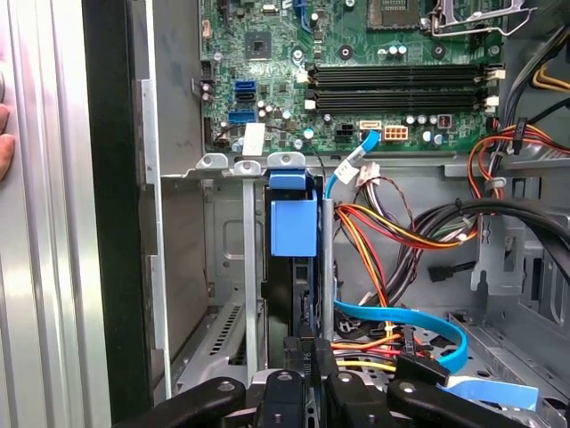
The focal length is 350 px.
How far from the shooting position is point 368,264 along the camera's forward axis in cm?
24.0

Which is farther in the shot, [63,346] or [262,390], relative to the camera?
[63,346]

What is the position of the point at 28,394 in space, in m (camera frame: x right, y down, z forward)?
(-0.265, 0.181, 0.359)

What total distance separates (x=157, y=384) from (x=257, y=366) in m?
0.048

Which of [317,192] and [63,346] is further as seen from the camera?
[63,346]

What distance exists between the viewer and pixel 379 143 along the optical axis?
0.289m

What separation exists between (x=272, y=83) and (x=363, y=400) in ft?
0.835

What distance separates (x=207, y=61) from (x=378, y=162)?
166 mm

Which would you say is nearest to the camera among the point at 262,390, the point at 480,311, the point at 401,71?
the point at 262,390

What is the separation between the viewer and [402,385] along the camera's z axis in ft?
0.337

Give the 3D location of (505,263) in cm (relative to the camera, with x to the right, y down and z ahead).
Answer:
(16.2, 3.3, 25.6)

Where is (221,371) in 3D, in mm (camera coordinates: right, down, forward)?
(-37, 88, 202)

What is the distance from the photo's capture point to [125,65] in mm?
142

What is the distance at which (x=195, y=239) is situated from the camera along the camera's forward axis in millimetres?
291

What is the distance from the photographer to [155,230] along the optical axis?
159 millimetres

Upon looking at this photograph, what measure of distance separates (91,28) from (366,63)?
21.0cm

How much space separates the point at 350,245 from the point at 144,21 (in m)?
0.235

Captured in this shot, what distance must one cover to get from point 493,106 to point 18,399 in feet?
1.741

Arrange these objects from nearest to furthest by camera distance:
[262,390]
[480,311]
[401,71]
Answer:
[262,390] → [401,71] → [480,311]

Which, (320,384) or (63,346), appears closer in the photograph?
(320,384)

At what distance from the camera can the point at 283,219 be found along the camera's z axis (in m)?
0.162

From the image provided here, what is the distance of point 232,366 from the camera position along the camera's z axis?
0.209 metres

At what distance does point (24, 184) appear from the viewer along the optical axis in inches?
13.14
